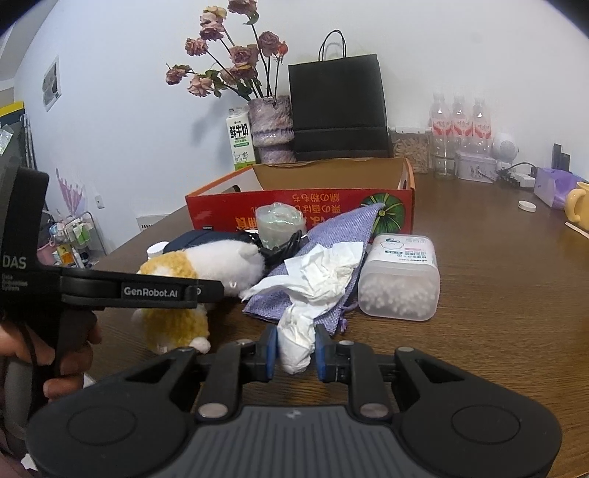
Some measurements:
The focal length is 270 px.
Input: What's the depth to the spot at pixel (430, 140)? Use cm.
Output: 59.8 centimetres
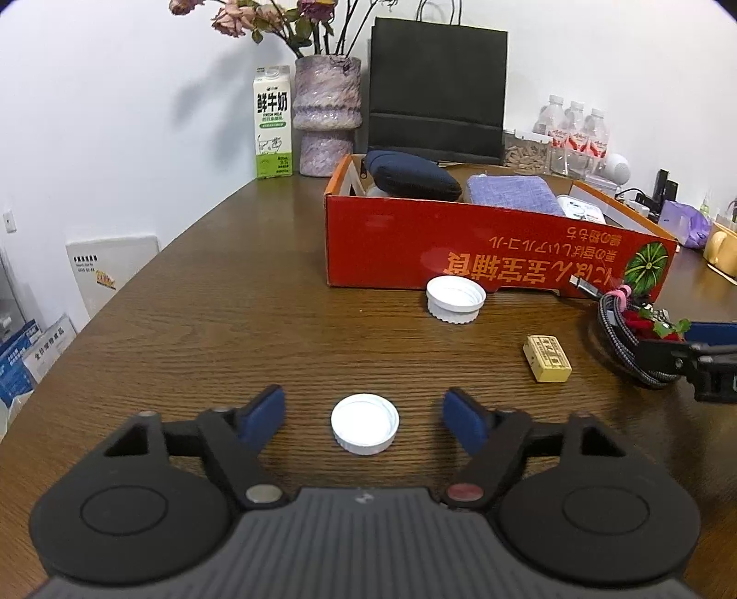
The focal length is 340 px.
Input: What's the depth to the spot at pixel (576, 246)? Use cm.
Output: 23.6 centimetres
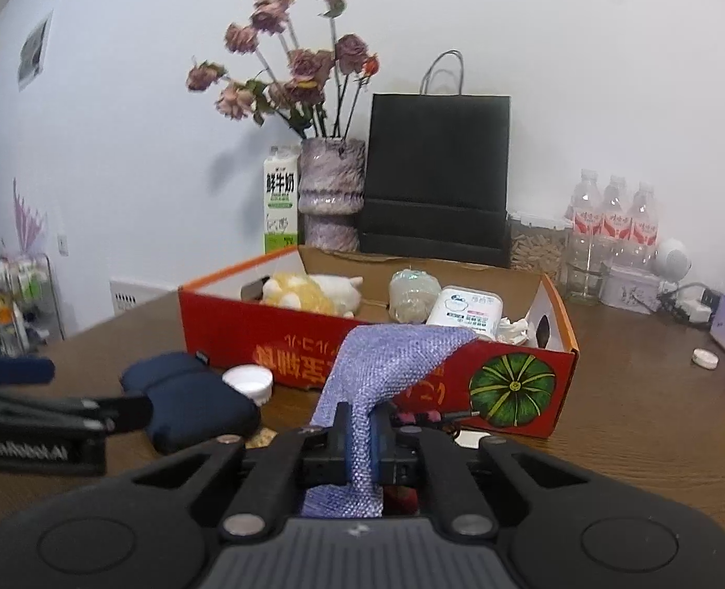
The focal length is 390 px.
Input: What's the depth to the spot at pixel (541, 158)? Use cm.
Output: 67.2 centimetres
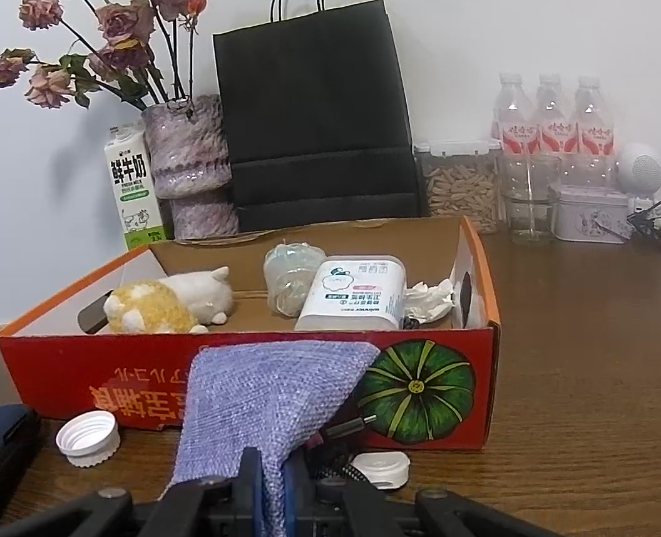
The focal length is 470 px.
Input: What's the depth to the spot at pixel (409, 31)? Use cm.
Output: 65.3 centimetres
